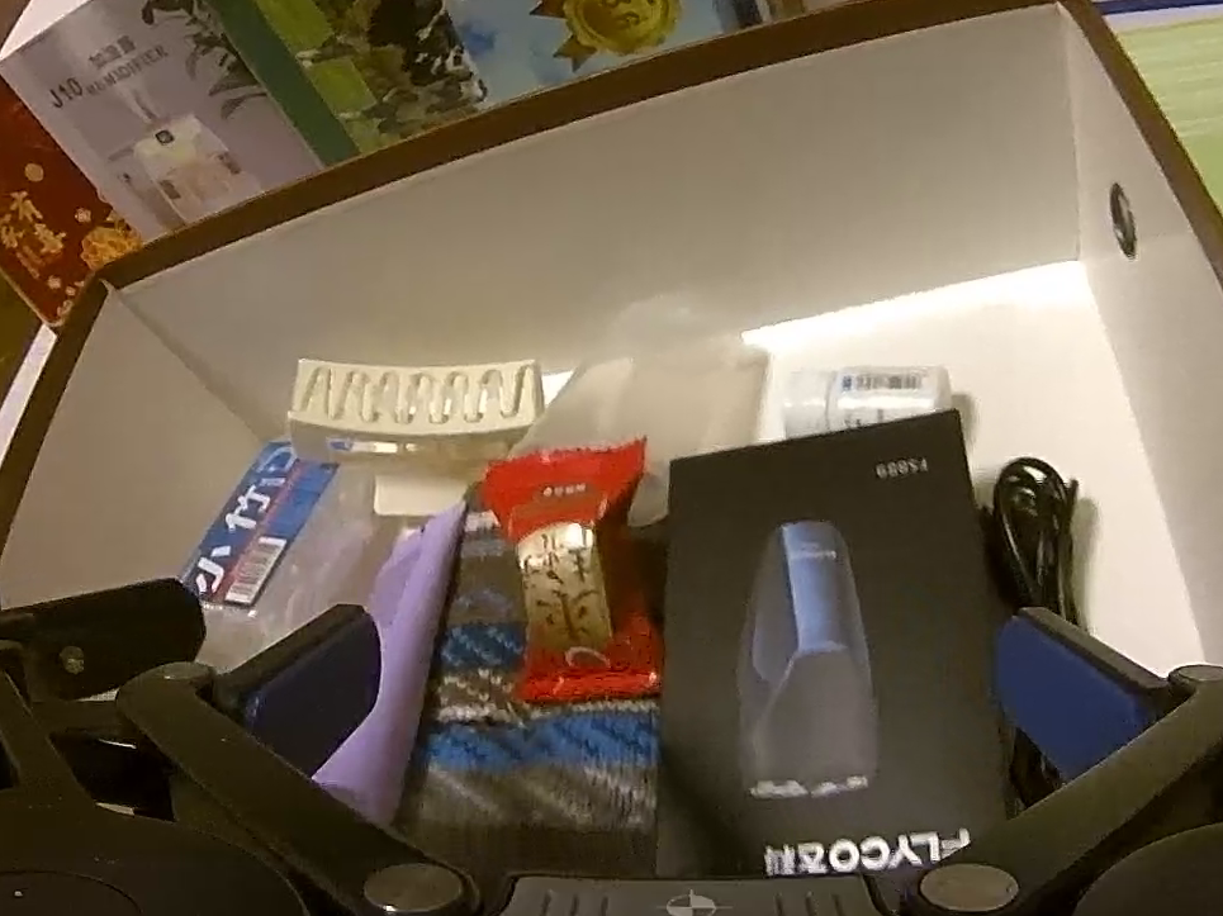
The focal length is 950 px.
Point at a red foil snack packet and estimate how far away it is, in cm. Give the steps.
Position in the image: (562, 503)
Endpoints: (561, 449), (581, 700)
Size in the image = sqrt((581 - 561)^2 + (700 - 449)^2) = 252 px
Actual size ≈ 6.9 cm
Distance from the camera = focal length * actual size / size in the image = 950 * 6.9 / 252 = 26.0 cm
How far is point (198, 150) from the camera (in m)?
0.410
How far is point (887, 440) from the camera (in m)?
0.235
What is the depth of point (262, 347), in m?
0.331
